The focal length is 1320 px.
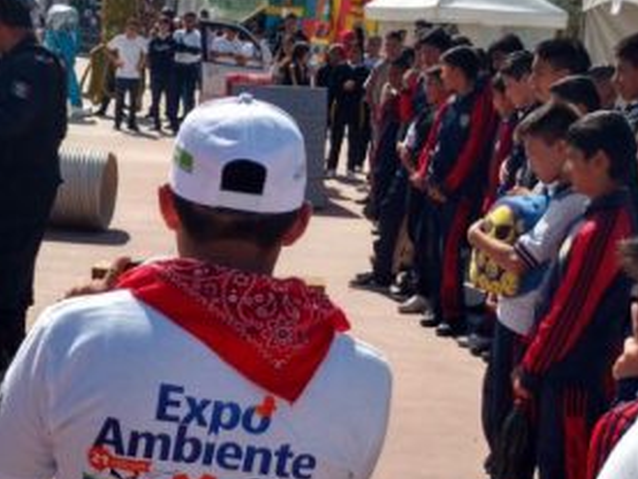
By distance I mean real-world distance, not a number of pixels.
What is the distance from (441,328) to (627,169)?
5096 mm

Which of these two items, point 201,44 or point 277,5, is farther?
point 277,5

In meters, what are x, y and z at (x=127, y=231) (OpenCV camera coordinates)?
(-1.93, -0.08, 13.27)

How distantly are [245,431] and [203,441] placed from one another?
0.06 meters

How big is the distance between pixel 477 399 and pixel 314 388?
6198mm

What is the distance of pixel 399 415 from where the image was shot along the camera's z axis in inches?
300

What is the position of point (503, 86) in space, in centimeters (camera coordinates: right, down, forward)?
(119, -100, 884)

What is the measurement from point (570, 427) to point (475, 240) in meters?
1.17

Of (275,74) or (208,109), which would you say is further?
(275,74)

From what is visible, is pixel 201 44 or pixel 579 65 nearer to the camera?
pixel 579 65

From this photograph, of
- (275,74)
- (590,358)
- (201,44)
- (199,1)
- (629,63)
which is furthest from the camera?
(199,1)

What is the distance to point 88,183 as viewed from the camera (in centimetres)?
1259

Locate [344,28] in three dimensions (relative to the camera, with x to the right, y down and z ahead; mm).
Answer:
(580, -5062, 32214)

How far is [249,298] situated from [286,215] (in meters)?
0.22

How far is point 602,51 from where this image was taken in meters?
24.2

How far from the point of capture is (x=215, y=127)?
7.20 ft

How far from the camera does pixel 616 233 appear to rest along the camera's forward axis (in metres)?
4.62

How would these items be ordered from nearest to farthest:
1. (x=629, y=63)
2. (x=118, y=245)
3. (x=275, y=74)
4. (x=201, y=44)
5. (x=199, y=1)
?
1. (x=629, y=63)
2. (x=118, y=245)
3. (x=275, y=74)
4. (x=201, y=44)
5. (x=199, y=1)

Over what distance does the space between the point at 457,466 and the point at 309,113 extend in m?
9.12

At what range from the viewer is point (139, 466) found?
2011 millimetres

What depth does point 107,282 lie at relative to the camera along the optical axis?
234cm

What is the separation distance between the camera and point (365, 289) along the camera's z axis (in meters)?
11.4

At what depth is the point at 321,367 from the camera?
2.07 m
